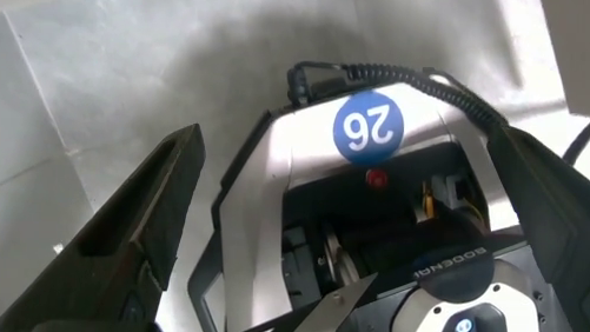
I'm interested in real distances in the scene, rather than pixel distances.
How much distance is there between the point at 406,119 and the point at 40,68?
591 mm

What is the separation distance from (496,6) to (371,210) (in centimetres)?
51.3

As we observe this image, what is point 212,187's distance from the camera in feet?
2.476

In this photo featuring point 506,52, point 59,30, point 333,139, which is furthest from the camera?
point 506,52

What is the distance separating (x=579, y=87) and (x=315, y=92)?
0.482 m

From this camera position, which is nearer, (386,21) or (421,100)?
(421,100)

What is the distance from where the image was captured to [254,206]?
51.5 cm

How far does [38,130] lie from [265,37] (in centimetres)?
40.1

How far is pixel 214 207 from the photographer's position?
537mm

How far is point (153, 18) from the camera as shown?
25.57 inches

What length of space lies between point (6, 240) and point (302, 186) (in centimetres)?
38.8

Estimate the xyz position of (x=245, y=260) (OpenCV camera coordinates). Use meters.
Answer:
(-0.066, 0.126, 0.521)

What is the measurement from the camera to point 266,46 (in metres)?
0.691

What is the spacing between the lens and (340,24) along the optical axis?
696mm

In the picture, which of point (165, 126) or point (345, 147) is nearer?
point (345, 147)

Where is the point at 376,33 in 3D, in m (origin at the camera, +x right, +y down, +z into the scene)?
(0.153, -0.251, 0.711)

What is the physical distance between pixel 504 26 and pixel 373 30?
0.279 meters

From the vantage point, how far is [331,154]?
0.512m

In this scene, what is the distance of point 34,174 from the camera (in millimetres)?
606

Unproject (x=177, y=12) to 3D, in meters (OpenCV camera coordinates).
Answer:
(-0.198, -0.260, 0.652)

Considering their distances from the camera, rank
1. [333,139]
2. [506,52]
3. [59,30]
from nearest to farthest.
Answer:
[333,139]
[59,30]
[506,52]

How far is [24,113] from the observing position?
60.7 cm

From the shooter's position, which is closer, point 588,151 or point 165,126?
point 165,126
